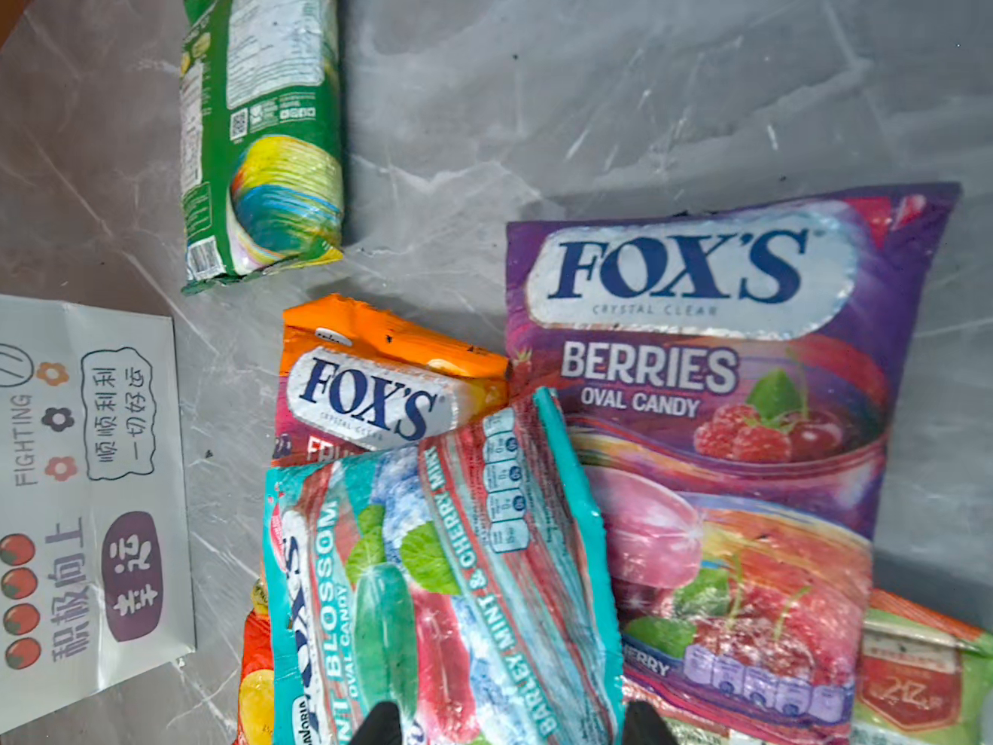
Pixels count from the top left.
Nudging the green packet @ (263, 202) sideways with fingers on its left side in the camera's view: away from the gripper or toward the gripper?
A: toward the gripper
B: away from the gripper
A
If a horizontal line swept up the image from its bottom edge, which would it touch first, the teal packet @ (439, 588) or the green packet @ (263, 202)?
A: the teal packet
B: the green packet
A
Holding the gripper still, which way must the green packet @ (263, 202) be shifted, left or right as the camera sees it, to end up at the gripper?
A: left
B: right
B
